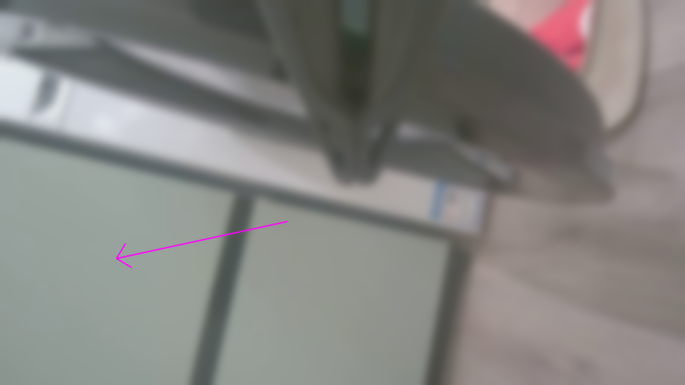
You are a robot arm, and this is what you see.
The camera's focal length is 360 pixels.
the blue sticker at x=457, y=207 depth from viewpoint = 67.7 cm
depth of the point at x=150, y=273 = 48.2 cm
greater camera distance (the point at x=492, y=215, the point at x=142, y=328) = the point at x=492, y=215
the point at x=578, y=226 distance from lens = 52.6 cm
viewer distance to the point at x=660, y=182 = 43.4 cm
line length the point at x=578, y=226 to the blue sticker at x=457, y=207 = 20.3 cm
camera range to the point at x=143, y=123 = 46.4 cm
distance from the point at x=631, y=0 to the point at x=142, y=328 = 79.2 cm
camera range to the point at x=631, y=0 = 45.9 cm
